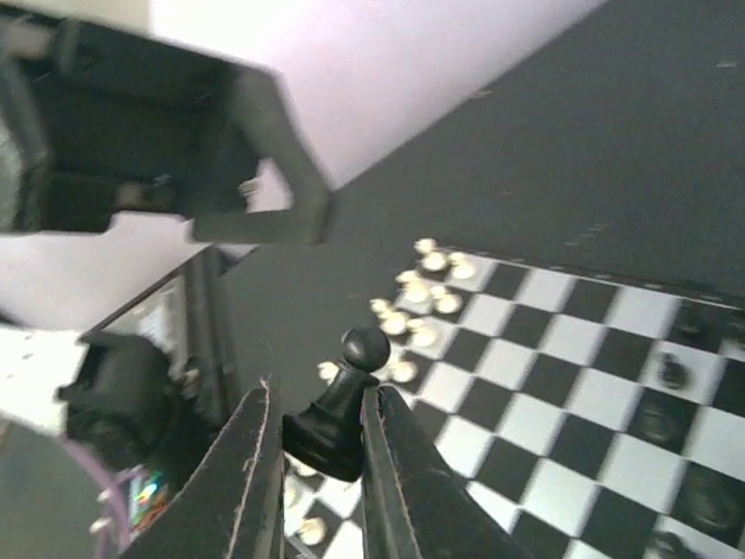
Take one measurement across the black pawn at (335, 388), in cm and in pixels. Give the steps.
True size ≈ 2.3 cm
Endpoints: (316, 470), (350, 330)
Size in the image = √((350 − 316)² + (470 − 330)²) = 144 px
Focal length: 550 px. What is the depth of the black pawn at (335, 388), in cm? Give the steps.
Distance = focal length × true size / size in the image = 550 × 2.3 / 144 = 8.8 cm
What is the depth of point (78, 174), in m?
0.17
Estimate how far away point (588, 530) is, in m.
0.28
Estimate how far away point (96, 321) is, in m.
0.78
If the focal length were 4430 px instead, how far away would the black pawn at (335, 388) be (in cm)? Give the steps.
Distance = focal length × true size / size in the image = 4430 × 2.3 / 144 = 70.8 cm
